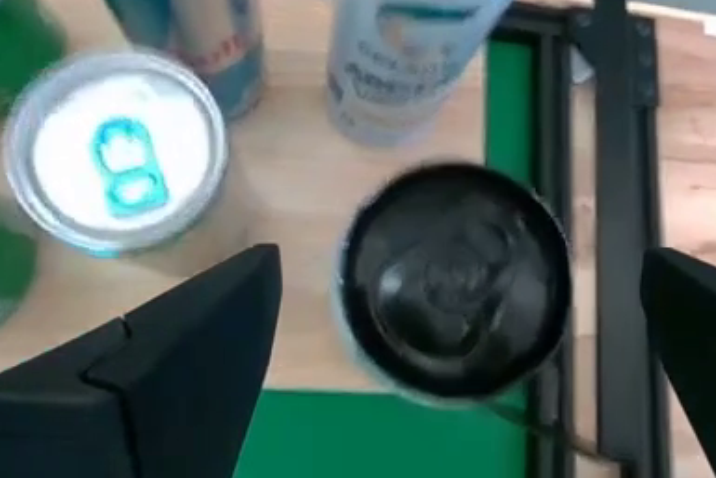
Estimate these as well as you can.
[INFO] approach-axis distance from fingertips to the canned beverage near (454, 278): 2.1 centimetres
